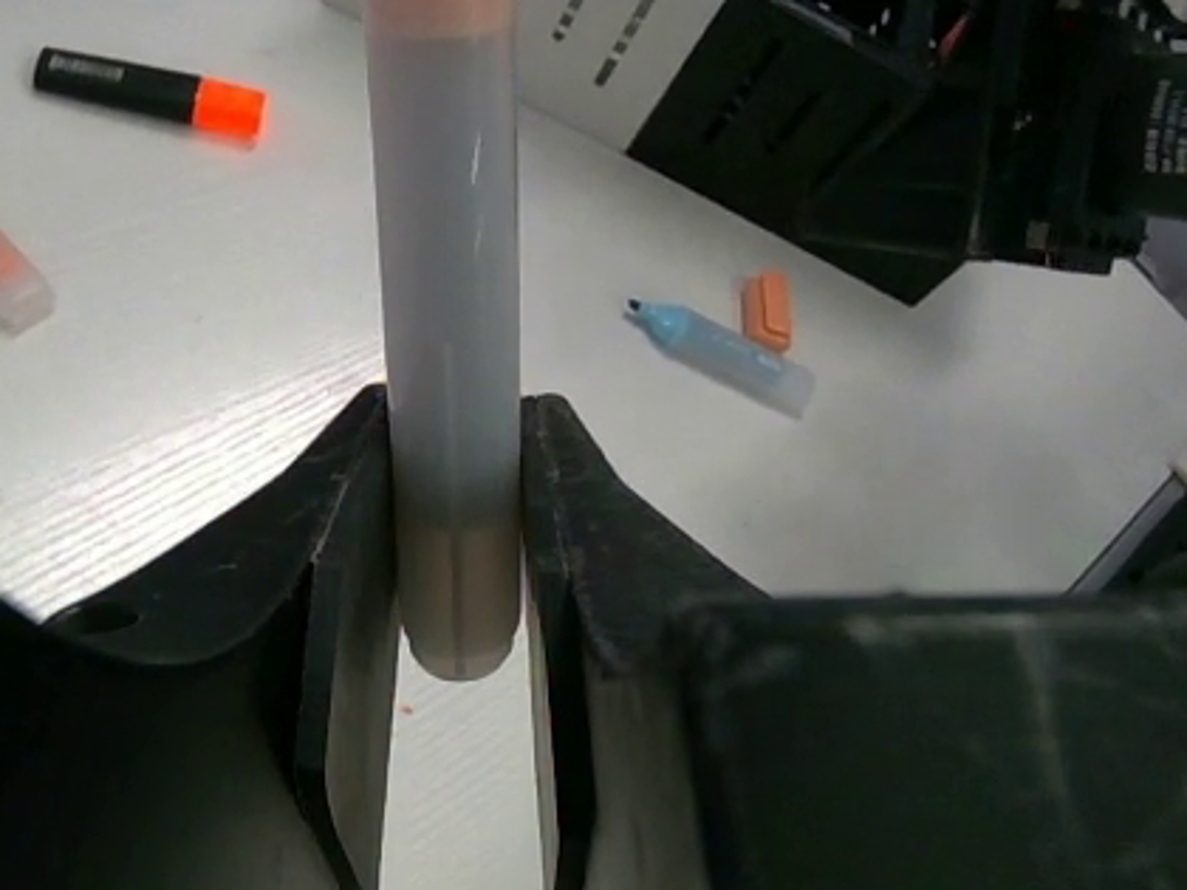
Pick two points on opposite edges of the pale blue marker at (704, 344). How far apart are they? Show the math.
True size ≈ 10.4 cm
Edges: (627, 306), (809, 397)
Size in pixels = √((809 − 627)² + (397 − 306)²) = 203 px
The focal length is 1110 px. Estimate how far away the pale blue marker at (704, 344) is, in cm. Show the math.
Distance = focal length × true size ÷ size in pixels = 1110 × 10.4 ÷ 203 = 56.9 cm
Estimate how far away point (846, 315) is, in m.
0.61
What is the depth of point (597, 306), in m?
0.55
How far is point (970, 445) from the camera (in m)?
0.59
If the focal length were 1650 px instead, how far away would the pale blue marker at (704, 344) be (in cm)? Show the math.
Distance = focal length × true size ÷ size in pixels = 1650 × 10.4 ÷ 203 = 84.5 cm
